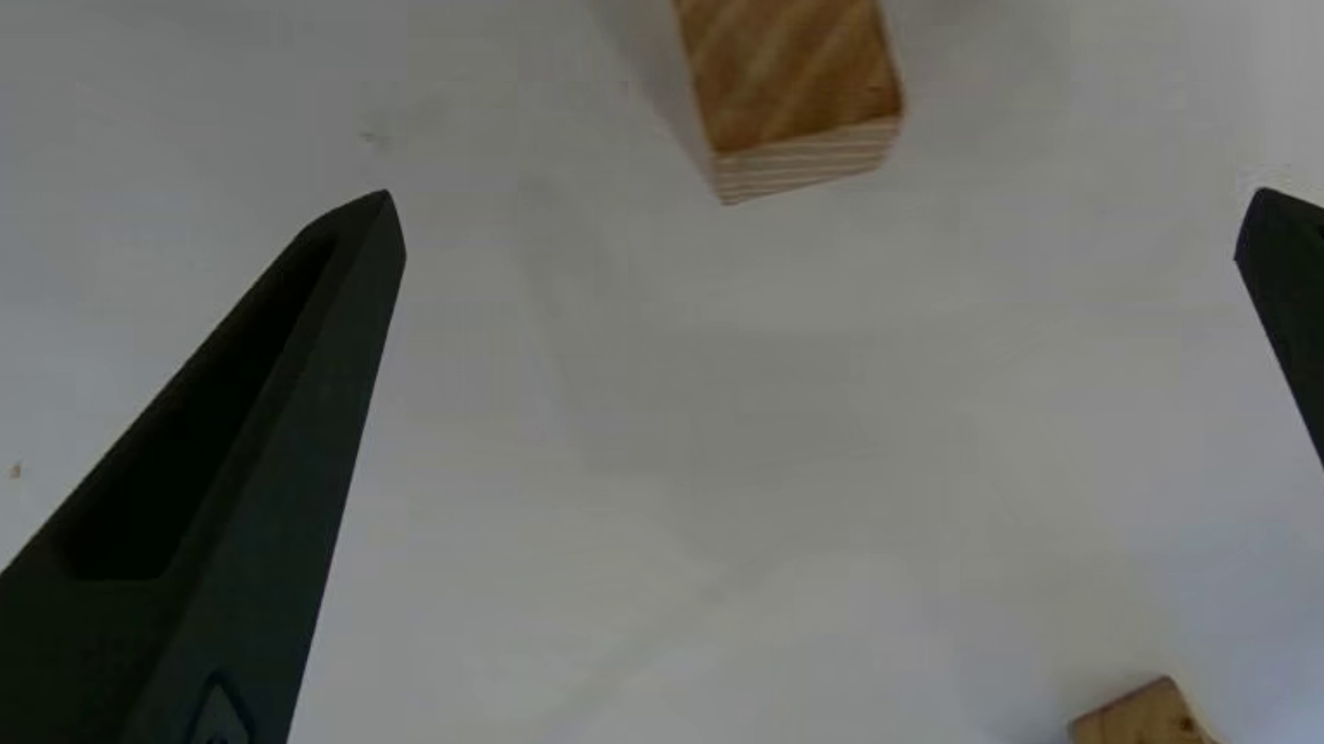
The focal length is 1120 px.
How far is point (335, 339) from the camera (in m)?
0.102
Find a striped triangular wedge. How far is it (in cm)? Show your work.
Position in the image: (779, 28)
Endpoints: (683, 53), (881, 5)
Span in pixels = √((881 - 683)² + (53 - 5)²) = 204 px
True span ≈ 2.5 cm
Distance from the camera = focal length · true span / span in pixels = 1120 · 2.5 / 204 = 13.7 cm
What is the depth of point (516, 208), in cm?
16.6
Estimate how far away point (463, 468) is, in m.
0.196
